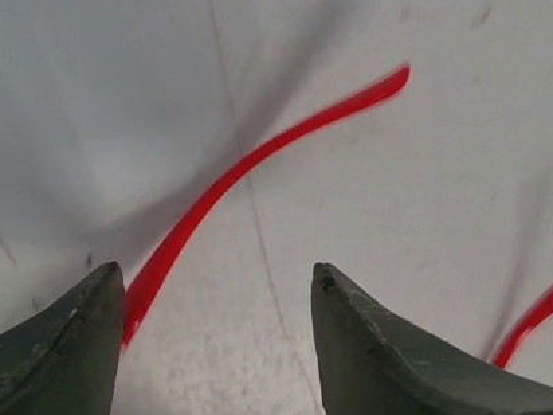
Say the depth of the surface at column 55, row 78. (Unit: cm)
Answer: Close to 13.1 cm.
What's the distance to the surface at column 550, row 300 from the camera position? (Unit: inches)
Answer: Roughly 8.6 in.
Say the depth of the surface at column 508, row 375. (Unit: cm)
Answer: Roughly 8.0 cm from the viewpoint.
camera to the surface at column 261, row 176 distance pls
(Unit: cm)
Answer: Its depth is about 16.0 cm.
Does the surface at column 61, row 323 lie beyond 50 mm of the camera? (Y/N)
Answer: Y
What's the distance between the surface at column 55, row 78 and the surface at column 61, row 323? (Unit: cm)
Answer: roughly 6.3 cm
